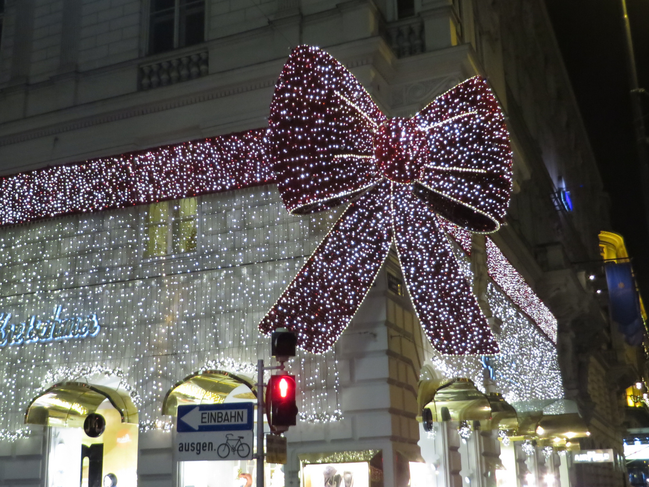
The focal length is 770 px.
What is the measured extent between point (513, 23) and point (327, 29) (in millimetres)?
12483

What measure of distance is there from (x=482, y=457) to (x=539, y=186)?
40.6 ft

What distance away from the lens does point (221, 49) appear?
1418 cm

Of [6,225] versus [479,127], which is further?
[6,225]

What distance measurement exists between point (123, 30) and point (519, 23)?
48.8ft

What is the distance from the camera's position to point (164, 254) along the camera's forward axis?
45.1ft

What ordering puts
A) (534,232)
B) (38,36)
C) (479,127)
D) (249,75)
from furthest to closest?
1. (534,232)
2. (38,36)
3. (249,75)
4. (479,127)

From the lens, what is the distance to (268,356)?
12.5 meters

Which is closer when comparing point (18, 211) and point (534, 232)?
point (18, 211)

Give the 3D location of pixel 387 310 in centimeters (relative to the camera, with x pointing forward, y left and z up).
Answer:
(1196, -98, -104)

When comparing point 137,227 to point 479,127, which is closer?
point 479,127

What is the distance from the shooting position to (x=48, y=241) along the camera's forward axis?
48.0ft

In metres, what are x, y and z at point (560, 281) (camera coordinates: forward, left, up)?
(24.39, -7.48, -1.19)

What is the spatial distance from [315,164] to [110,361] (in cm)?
517

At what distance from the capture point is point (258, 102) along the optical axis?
13516mm

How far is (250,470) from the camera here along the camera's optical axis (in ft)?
46.7

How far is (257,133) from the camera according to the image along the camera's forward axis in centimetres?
1307

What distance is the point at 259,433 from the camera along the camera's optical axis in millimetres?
8594

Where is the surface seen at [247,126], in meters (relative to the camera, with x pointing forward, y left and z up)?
(13.43, 1.35, 2.03)

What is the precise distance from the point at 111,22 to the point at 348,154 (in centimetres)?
677

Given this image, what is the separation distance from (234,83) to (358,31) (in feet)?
7.83

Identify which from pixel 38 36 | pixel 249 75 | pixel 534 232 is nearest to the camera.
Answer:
pixel 249 75

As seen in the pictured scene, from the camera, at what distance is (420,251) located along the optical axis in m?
12.1
